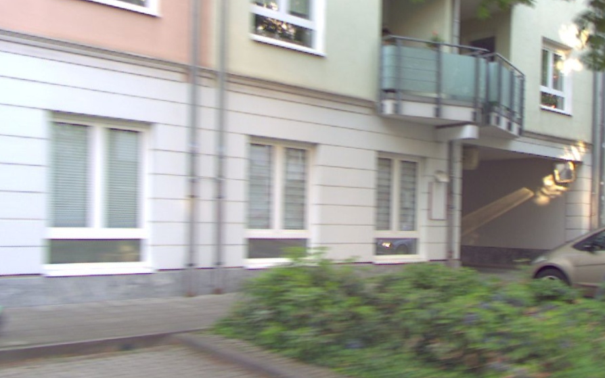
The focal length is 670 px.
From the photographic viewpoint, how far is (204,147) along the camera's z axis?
389 inches

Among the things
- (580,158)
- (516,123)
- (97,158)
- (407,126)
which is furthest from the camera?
(580,158)

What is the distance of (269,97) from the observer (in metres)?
10.6

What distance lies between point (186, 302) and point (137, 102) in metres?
2.69

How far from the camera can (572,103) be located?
654 inches

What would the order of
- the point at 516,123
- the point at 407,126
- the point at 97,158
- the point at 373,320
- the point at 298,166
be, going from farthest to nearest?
the point at 516,123 → the point at 407,126 → the point at 298,166 → the point at 97,158 → the point at 373,320

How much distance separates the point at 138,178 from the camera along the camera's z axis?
31.0 ft

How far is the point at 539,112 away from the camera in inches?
611

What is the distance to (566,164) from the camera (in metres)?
17.0

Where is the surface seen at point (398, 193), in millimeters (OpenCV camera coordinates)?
(1815, 72, 12697)

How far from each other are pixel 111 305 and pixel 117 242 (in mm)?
1177

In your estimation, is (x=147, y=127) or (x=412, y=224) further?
(x=412, y=224)

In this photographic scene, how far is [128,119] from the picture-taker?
366 inches

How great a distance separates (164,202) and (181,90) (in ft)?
5.07

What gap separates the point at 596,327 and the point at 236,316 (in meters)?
3.53

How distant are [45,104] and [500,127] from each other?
8.96 meters

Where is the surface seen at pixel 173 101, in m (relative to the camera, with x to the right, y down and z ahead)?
(-1.80, -1.19, 9.58)

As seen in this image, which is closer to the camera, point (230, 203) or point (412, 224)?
point (230, 203)

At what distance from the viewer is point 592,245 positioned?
10039mm

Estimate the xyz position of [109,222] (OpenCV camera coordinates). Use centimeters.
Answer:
(-262, 45, 917)

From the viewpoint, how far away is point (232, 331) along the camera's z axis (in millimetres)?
6775

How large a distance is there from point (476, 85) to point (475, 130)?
2.67ft

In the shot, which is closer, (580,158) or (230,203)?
(230,203)
